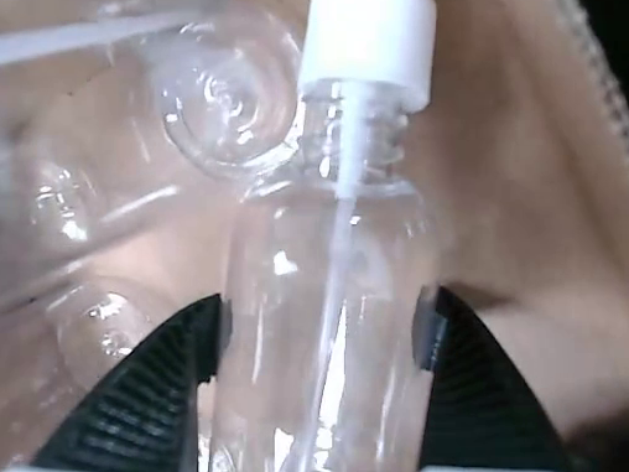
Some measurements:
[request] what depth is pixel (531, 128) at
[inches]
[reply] It's about 4.5 in away.
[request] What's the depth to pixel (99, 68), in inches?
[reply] Around 5.6 in.
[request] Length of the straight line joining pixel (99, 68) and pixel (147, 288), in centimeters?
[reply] About 6.0 cm apart.
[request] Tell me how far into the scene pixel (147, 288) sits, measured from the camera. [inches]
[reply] Its depth is about 6.2 in.
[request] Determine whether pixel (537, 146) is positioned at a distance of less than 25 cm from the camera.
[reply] yes
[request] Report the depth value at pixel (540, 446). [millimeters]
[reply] Looks like 87 mm.
